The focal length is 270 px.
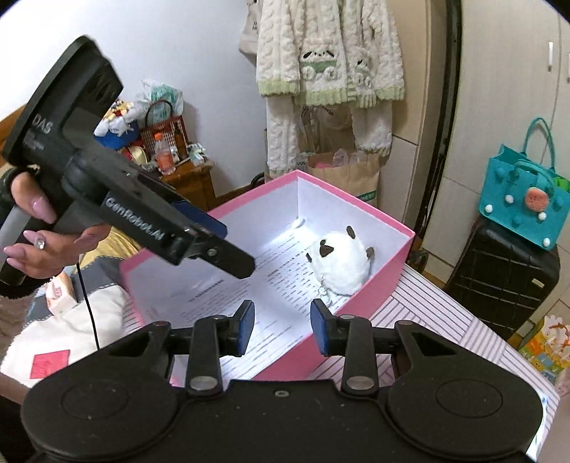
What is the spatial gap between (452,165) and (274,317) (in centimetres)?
84.5

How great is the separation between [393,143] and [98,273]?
1259 mm

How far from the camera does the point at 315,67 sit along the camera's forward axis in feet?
2.205

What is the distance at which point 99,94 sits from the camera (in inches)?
4.74

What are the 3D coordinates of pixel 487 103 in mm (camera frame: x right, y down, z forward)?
(642, -441, 546)

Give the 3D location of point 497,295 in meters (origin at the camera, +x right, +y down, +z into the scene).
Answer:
(0.681, 0.156, 0.620)

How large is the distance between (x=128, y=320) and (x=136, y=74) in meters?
1.099

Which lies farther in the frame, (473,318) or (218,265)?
(473,318)

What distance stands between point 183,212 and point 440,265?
1.138m

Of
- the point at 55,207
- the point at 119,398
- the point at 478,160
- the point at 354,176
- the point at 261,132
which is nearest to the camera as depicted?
the point at 119,398

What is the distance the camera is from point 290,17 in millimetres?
548

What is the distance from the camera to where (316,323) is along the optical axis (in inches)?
5.01

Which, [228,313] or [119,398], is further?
[228,313]

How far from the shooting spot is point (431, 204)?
36.46 inches

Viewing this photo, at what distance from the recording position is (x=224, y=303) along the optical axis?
34.4cm

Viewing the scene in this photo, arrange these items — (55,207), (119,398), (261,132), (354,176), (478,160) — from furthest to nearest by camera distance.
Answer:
(261,132) → (354,176) → (478,160) → (55,207) → (119,398)

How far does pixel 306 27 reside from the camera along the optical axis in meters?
0.590

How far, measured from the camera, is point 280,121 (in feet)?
2.683

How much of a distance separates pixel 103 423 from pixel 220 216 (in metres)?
0.308

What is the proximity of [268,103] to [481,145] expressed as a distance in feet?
2.380

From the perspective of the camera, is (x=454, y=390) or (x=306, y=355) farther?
(x=306, y=355)

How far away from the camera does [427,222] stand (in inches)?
39.60

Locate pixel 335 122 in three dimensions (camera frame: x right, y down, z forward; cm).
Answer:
(26.6, -60.3, 118.3)
